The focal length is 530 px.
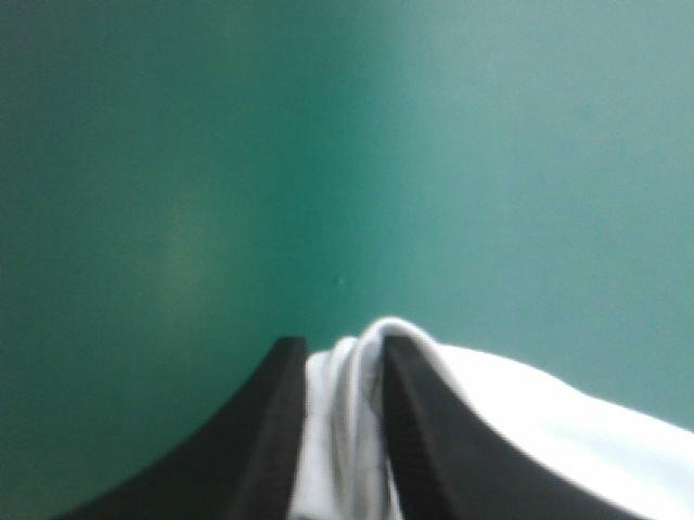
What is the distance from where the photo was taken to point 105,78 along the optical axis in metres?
0.29

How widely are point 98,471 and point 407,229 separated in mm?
146

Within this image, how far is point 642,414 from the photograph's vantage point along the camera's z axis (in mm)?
175

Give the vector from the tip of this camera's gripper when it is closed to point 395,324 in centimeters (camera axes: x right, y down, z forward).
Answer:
(1.8, 0.3, 8.2)

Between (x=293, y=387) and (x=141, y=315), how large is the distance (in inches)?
5.42

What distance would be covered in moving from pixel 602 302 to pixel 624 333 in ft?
0.04

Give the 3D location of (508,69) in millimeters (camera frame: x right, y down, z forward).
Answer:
(84, -83, 273)

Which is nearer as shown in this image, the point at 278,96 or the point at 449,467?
the point at 449,467

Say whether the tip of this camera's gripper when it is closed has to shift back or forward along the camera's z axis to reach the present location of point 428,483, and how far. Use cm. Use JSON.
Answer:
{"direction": "back", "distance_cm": 5.0}

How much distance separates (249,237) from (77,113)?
0.12 m

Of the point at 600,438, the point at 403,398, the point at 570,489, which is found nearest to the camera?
the point at 570,489

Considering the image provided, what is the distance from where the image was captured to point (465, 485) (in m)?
0.07

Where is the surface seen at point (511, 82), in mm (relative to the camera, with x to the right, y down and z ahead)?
(84, -75, 269)

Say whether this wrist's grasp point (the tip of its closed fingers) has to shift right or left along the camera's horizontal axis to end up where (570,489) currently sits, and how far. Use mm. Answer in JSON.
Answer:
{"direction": "right", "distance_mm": 26}

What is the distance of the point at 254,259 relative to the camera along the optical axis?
226 millimetres

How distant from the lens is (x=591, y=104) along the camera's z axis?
0.854 feet

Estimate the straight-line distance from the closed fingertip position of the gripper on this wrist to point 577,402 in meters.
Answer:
0.09

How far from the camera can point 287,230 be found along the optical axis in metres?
0.23

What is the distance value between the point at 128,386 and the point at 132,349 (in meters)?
0.01

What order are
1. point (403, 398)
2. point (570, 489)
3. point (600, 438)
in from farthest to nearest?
point (600, 438), point (403, 398), point (570, 489)

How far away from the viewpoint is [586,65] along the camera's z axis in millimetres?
274

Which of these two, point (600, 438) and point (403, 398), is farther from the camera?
point (600, 438)

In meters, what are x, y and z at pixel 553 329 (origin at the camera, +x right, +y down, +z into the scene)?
(0.080, 0.037, 0.204)

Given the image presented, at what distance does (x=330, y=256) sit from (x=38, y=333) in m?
0.12

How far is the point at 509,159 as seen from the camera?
246 millimetres

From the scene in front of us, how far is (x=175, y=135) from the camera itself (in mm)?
263
